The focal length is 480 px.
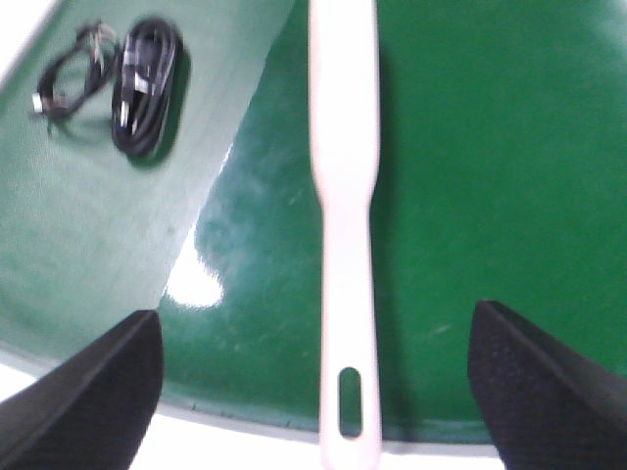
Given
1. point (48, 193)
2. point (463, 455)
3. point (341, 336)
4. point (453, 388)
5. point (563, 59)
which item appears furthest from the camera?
point (563, 59)

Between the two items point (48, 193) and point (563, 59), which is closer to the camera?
point (48, 193)

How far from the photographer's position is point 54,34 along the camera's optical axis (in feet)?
1.100

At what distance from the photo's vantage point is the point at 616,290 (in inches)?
11.71

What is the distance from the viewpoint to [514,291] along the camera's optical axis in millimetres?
298

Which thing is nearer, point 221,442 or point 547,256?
point 221,442

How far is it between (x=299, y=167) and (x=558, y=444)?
24.9 cm

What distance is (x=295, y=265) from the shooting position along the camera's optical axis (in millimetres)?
299

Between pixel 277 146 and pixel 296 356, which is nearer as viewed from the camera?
pixel 296 356

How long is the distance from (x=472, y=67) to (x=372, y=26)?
0.094 meters

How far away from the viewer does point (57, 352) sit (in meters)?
0.285

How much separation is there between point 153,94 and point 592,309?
11.85 inches

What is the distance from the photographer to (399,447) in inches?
9.99

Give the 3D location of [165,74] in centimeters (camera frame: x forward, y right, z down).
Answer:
(31.0, -9.5, -9.3)

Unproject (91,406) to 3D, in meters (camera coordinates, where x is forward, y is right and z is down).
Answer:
(0.083, -0.038, 0.032)

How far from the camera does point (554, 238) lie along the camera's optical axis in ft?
1.000

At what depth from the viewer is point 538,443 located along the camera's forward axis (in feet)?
0.289

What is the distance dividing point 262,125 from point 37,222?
153 mm

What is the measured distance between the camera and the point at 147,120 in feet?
0.992

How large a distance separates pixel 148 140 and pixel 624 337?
316 mm

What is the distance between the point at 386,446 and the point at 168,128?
23.4 cm

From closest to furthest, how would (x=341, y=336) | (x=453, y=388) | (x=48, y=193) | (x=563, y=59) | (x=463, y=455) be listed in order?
(x=341, y=336)
(x=463, y=455)
(x=453, y=388)
(x=48, y=193)
(x=563, y=59)

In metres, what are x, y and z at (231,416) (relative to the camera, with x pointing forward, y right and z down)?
(0.276, -0.046, 0.113)
